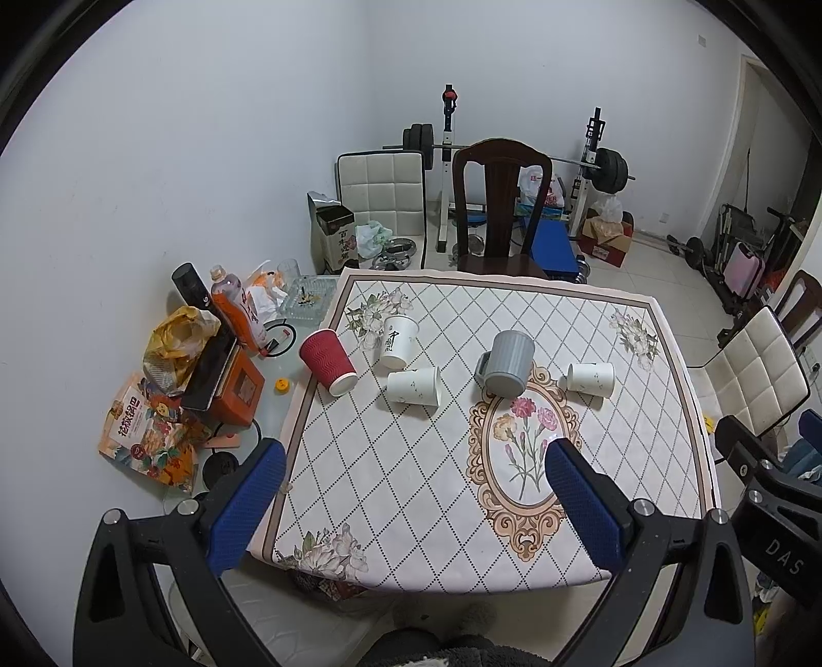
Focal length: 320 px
From the viewpoint of someone facing the lens, which side is the white paper cup at pixel (586, 378) on when compared to the red cup at pixel (323, 355), right or left?
left
Suppose someone rolled the red cup at pixel (323, 355) directly at the grey cup at pixel (503, 369). Would it head toward the right or left of the photo?
right
Going by the picture, should the white paper cup at pixel (586, 378) be shifted left or right to make it less off-centre?
left
